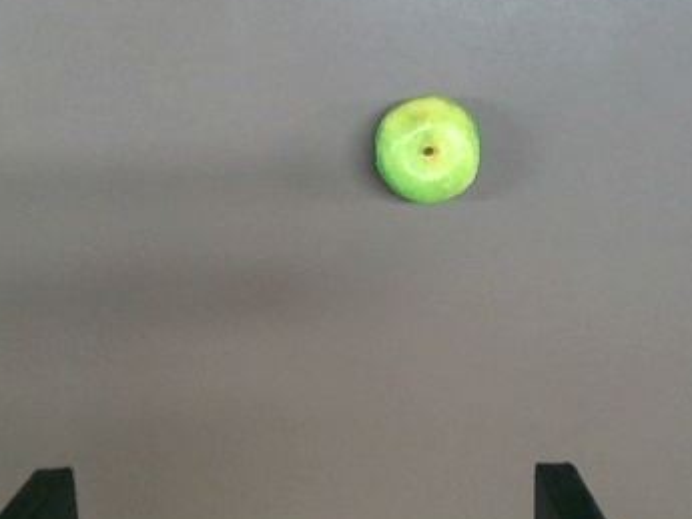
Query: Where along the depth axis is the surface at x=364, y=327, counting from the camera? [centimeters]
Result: 66.7 cm, roughly.
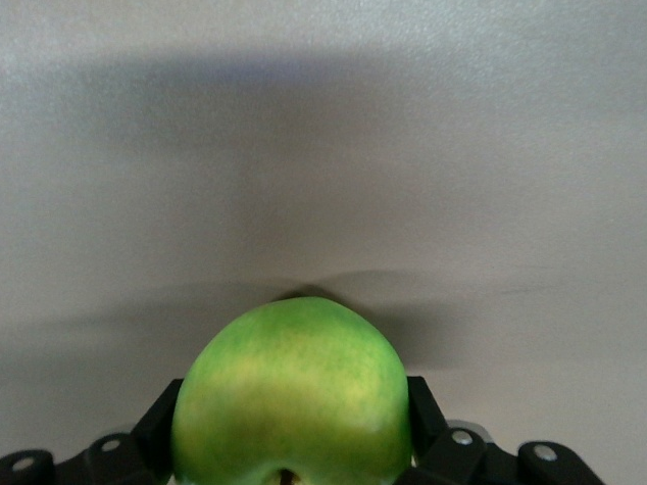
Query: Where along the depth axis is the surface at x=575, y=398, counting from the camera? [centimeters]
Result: 18.0 cm, roughly.
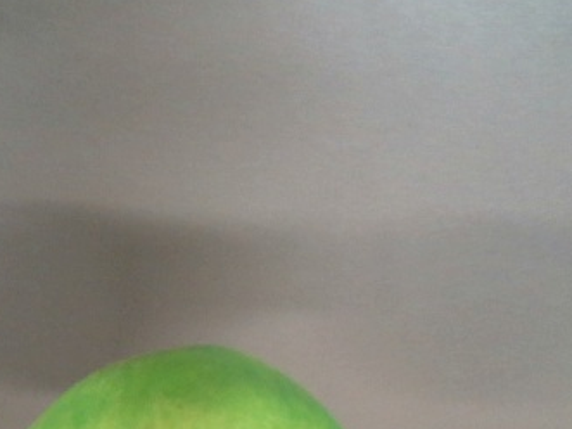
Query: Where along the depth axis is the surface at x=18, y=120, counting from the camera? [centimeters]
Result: 23.2 cm, roughly.
